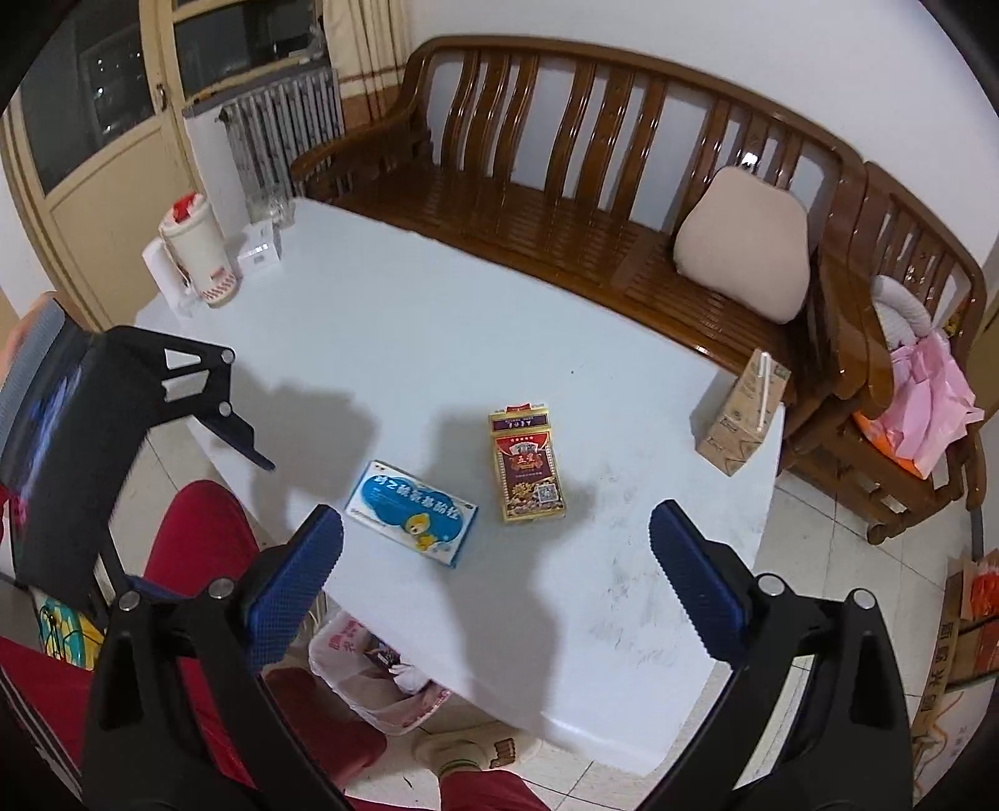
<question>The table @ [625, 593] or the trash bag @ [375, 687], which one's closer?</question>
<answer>the table</answer>
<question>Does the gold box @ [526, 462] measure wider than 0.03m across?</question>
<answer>yes</answer>
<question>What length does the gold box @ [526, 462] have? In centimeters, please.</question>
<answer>11cm</answer>
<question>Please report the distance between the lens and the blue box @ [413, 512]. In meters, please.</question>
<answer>0.32m</answer>
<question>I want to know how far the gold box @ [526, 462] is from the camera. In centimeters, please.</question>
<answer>36cm</answer>
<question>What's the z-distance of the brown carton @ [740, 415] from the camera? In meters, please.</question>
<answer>0.32m</answer>
